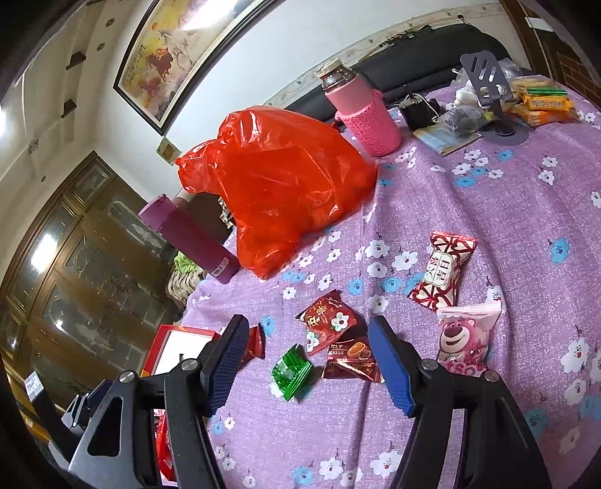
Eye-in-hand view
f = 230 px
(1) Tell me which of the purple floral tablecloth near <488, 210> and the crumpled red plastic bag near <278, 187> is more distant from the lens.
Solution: crumpled red plastic bag
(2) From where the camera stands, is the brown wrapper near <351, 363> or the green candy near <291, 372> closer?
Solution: brown wrapper
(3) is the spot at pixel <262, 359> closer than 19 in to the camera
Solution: yep
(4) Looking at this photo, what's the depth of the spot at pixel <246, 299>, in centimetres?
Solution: 34.1
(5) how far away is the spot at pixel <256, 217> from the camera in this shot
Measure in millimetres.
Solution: 321
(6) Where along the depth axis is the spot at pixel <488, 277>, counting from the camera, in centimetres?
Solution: 13.6
